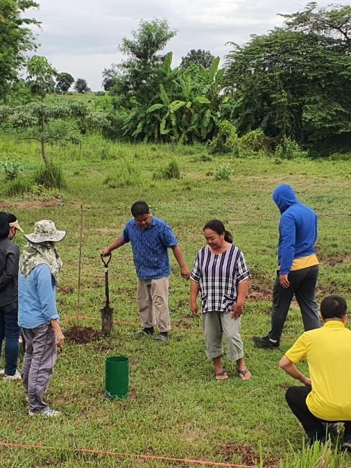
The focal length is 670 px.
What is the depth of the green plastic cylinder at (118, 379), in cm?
570.7
